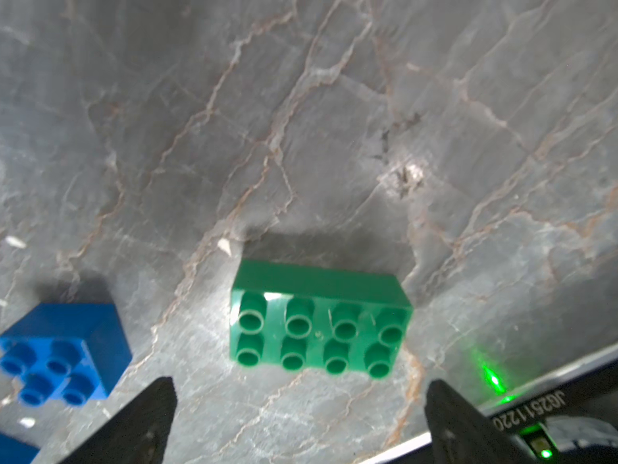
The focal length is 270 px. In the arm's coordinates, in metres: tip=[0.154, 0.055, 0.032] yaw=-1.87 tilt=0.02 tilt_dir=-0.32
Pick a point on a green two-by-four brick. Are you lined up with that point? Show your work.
Green two-by-four brick: at (319, 326)
Spot straight below the gripper: (306, 366)
Gap right in the image ≈ 0.005 m
Gap up in the image ≈ 0.017 m
Image right, in the arm's axes = (cos(yaw), sin(yaw)) = (cos(-1.87), sin(-1.87)) = (-0.295, -0.956)
Image up, in the arm's axes = (-sin(yaw), cos(yaw)) = (0.956, -0.295)
Move = gap right × image right + gap up × image up = 0.005 × (-0.295, -0.956) + 0.017 × (0.956, -0.295) = (0.015, -0.010) m
New position = tip + move = (0.154, 0.055) + (0.015, -0.010) = (0.169, 0.045) m
Length of the move = √(0.015² + (-0.010)²) = 0.018 m
Lined up (within 0.02 m)? 0.018 < 0.02, so yes
